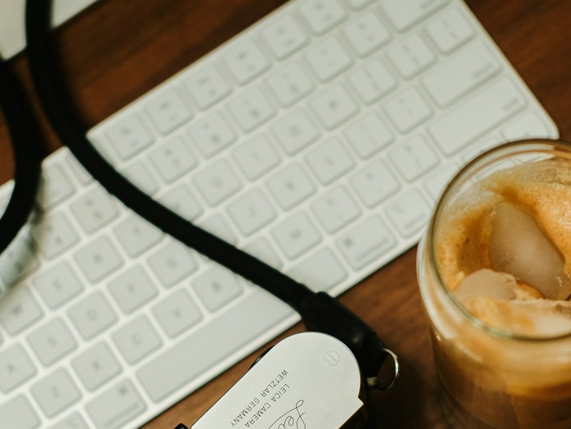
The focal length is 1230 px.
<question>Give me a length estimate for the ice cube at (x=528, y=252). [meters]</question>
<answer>0.038 meters</answer>
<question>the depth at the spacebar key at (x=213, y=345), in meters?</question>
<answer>0.485 meters</answer>
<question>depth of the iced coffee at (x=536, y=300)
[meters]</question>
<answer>0.390 meters</answer>
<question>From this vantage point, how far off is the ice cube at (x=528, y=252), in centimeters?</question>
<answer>40.2 centimeters</answer>
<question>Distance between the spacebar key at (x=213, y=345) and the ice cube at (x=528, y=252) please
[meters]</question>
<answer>0.143 meters</answer>
